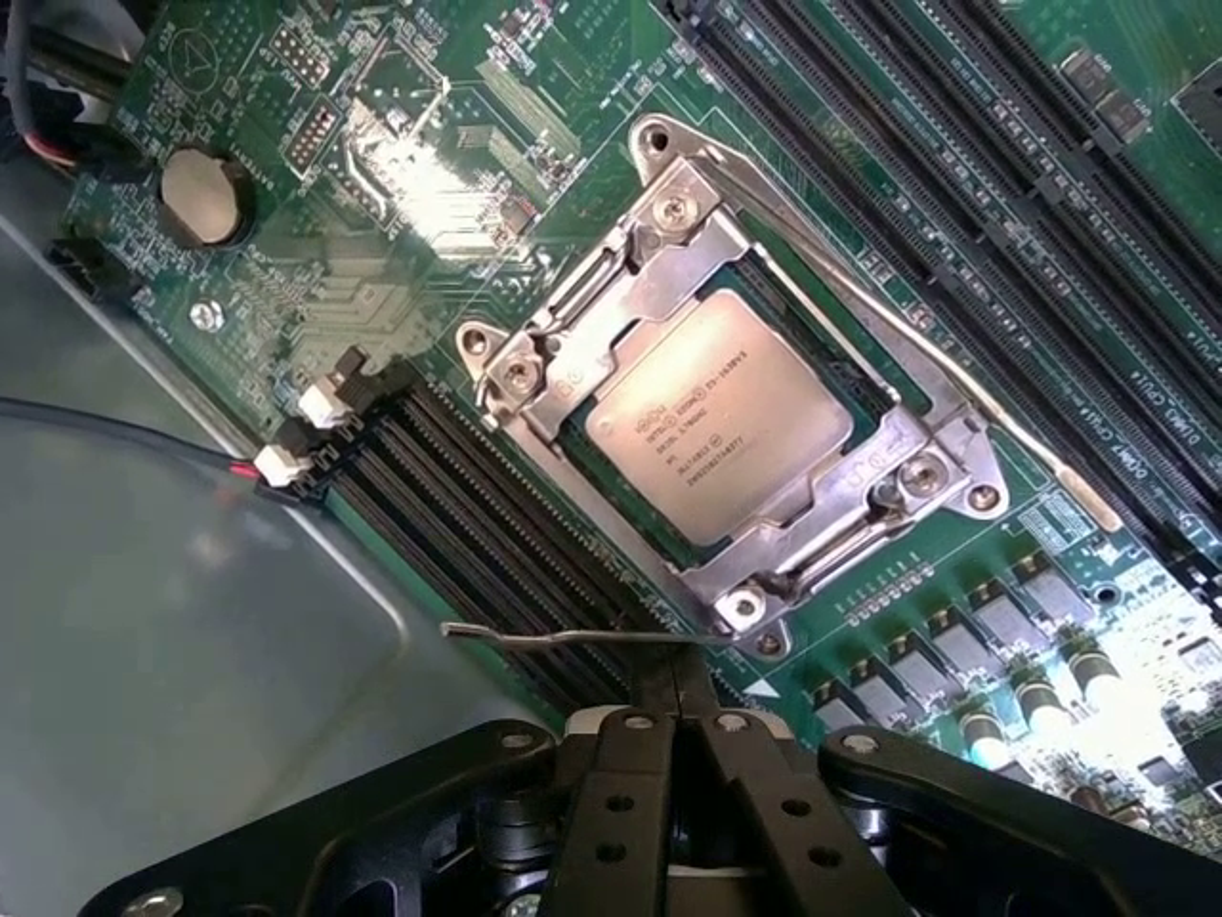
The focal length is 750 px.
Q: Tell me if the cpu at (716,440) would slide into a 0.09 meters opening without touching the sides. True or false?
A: True
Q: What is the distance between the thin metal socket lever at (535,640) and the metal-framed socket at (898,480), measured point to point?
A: 9.3 centimeters
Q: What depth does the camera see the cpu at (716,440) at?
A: 15.2 centimeters
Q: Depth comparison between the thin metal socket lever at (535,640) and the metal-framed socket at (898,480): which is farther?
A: The thin metal socket lever
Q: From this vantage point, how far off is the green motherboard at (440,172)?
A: 15.6 centimeters
